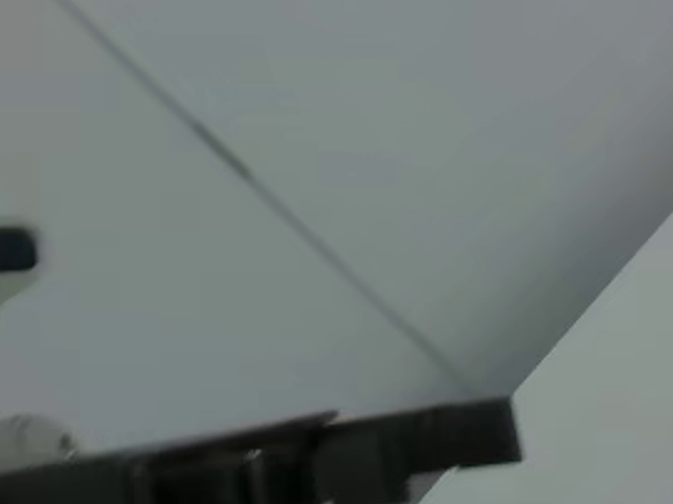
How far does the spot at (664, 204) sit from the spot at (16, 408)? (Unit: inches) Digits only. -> 15.8
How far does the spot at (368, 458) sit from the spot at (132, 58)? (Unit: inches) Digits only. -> 18.4
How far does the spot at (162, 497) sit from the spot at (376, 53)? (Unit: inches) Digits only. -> 19.4
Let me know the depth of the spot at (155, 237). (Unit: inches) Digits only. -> 33.1
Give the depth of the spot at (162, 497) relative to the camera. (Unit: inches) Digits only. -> 16.1
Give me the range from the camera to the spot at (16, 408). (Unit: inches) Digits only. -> 32.4
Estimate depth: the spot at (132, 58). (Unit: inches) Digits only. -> 32.3
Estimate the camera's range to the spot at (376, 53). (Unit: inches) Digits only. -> 33.9
